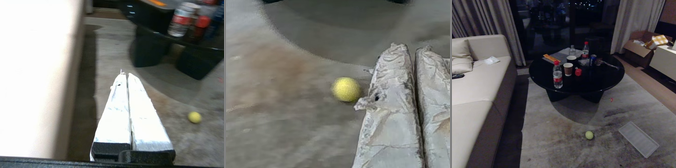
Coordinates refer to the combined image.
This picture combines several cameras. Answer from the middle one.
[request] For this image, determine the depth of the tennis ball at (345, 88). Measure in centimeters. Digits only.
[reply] 89.4
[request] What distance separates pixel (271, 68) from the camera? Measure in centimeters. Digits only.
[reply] 106.8
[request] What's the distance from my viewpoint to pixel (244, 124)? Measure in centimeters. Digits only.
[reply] 95.6
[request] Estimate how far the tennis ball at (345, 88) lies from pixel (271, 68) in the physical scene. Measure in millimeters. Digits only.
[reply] 294
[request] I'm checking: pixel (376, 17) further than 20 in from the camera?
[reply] yes
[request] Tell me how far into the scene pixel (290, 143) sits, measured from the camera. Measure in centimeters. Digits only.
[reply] 88.5
